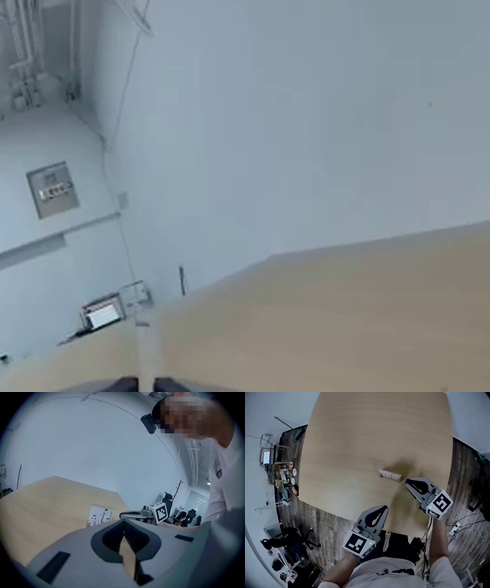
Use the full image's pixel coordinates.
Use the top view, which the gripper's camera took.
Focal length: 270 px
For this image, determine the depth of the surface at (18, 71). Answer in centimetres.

192 centimetres.

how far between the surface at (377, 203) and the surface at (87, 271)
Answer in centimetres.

254 centimetres.

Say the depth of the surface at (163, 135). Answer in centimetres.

153 centimetres.

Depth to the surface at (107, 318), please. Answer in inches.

78 inches.

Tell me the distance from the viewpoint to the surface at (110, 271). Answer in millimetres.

2390 millimetres.

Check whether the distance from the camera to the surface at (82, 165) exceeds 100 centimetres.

Yes.

